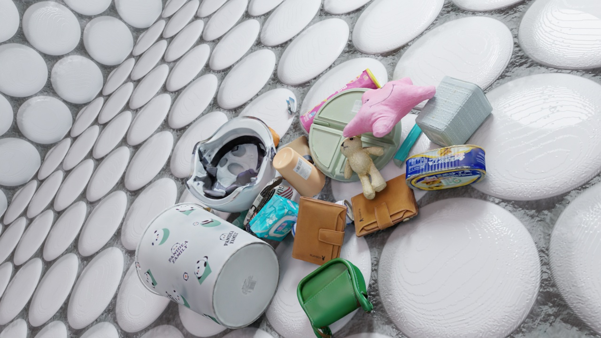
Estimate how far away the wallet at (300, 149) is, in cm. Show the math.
Edges: (278, 148), (313, 162)
Actual span: about 9.7 cm
Apparent span = sqrt((313 - 278)^2 + (162 - 148)^2) = 38 px
Focal length: about 430 px
Distance = focal length * actual span / apparent span = 430 * 9.7 / 38 = 109.8 cm
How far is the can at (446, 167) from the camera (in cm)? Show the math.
Edges: (405, 173), (485, 162)
Actual span: about 15.1 cm
Apparent span = sqrt((485 - 405)^2 + (173 - 162)^2) = 81 px
Distance = focal length * actual span / apparent span = 430 * 15.1 / 81 = 80.2 cm
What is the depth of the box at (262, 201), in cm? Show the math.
Edges: (243, 225), (290, 186)
Actual span: about 14.1 cm
Apparent span = sqrt((290 - 243)^2 + (225 - 186)^2) = 61 px
Distance = focal length * actual span / apparent span = 430 * 14.1 / 61 = 99.4 cm
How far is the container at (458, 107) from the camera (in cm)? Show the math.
Edges: (475, 84), (433, 142)
Actual span: about 14.3 cm
Apparent span = sqrt((475 - 433)^2 + (142 - 84)^2) = 72 px
Distance = focal length * actual span / apparent span = 430 * 14.3 / 72 = 85.4 cm
